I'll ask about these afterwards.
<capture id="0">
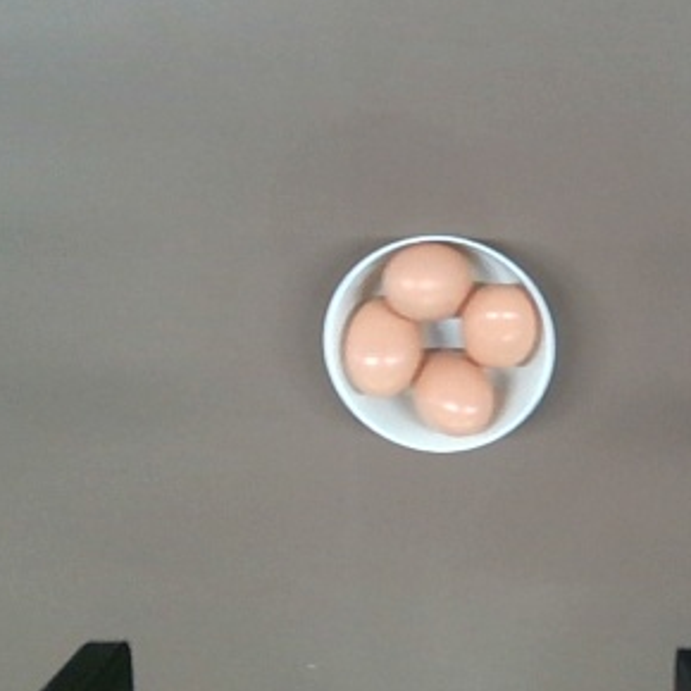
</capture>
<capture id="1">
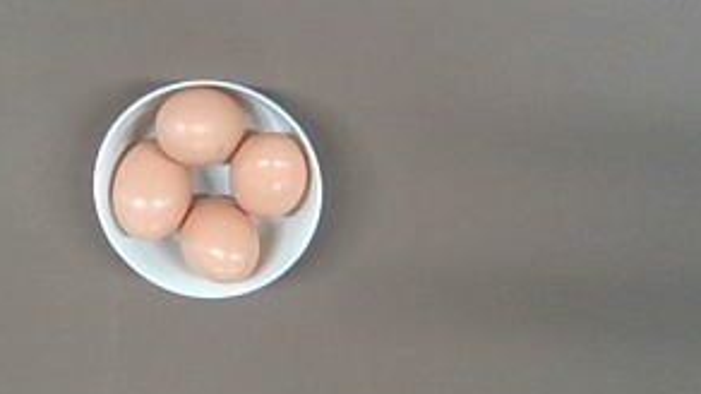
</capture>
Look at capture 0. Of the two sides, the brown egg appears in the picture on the right.
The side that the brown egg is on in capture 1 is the left.
